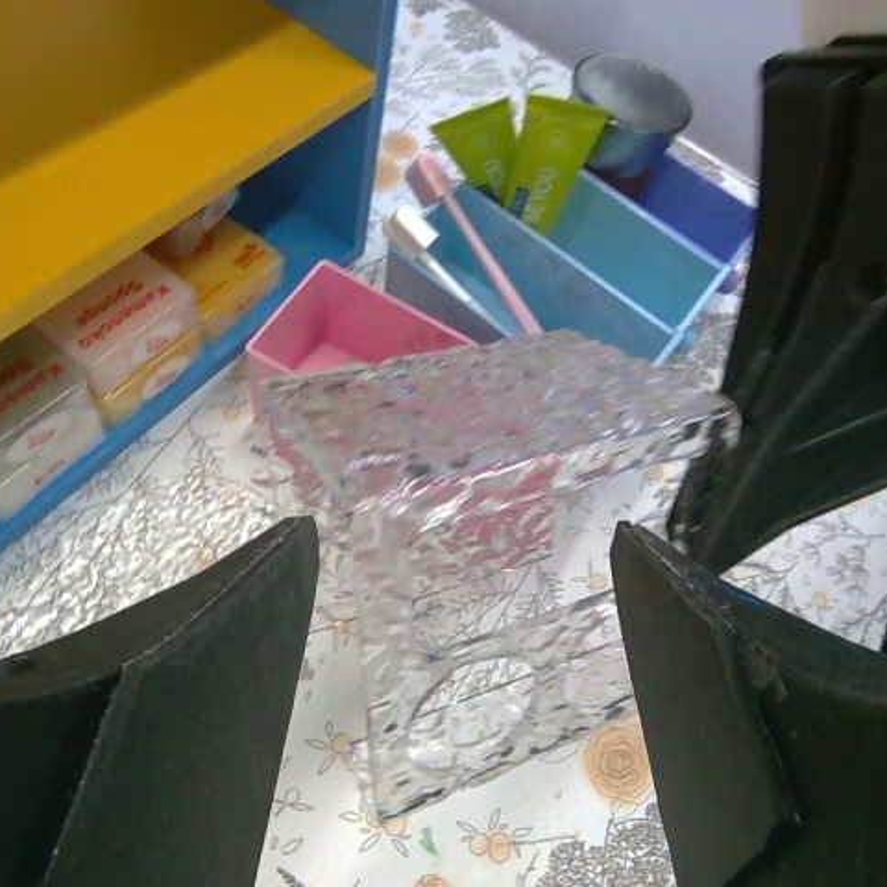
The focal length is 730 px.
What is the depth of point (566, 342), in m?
0.220
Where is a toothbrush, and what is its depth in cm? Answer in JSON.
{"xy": [472, 241], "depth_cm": 44.2}
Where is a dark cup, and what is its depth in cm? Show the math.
Position in the image: (631, 102)
Edge pixels: (624, 57), (646, 173)
Span in pixels = sqrt((646 - 624)**2 + (173 - 57)**2) = 118 px
Real span ~ 8.2 cm
Distance from the camera = focal length * real span / span in pixels = 730 * 8.2 / 118 = 50.7 cm
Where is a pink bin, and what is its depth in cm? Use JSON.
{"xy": [339, 324], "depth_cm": 43.5}
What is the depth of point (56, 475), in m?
0.364
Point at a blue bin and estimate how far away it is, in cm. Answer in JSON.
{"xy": [634, 250], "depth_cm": 49.2}
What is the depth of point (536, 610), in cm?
17.2
